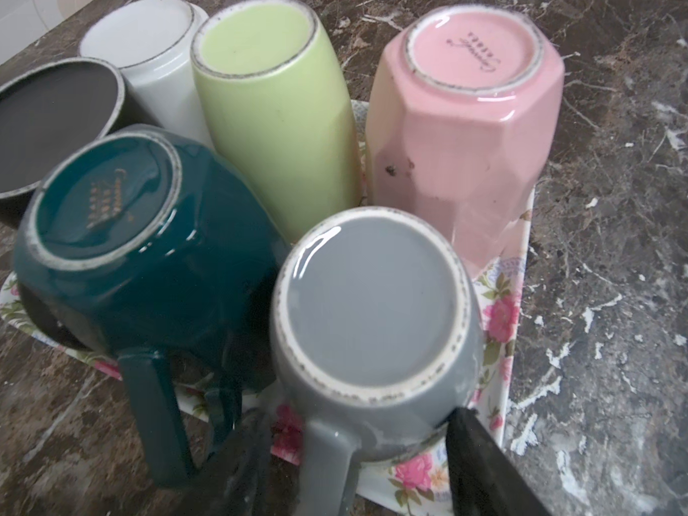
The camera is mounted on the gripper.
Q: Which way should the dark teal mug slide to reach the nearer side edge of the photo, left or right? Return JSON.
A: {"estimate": "left"}
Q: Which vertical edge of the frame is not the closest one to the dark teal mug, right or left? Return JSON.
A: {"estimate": "right"}
